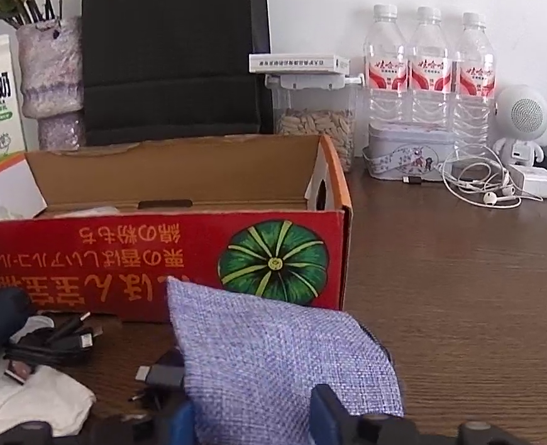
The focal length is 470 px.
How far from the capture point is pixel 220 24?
55.8 centimetres

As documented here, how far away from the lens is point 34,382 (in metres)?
0.202

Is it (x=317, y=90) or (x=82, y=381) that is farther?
(x=317, y=90)

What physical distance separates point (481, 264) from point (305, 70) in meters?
0.285

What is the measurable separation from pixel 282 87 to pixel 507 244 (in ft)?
1.062

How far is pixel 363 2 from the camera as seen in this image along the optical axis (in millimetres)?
621

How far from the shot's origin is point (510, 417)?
18.7 centimetres

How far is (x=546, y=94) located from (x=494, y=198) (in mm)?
283

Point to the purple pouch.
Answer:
(280, 372)

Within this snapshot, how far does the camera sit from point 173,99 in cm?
60.3

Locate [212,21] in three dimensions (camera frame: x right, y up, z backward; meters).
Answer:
(-0.075, 0.260, -0.559)

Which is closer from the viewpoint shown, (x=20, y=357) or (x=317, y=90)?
(x=20, y=357)

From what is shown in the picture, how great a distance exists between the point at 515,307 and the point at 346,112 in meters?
0.356

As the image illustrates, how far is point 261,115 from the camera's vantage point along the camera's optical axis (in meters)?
0.597

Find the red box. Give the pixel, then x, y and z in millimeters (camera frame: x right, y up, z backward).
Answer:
(154, 259), at (-65, -19, -252)

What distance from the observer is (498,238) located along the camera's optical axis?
390 millimetres

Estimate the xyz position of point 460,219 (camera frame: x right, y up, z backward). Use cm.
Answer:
(18.4, 0.6, -43.7)

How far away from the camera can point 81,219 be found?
0.244m

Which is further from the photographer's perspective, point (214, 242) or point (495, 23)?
point (495, 23)
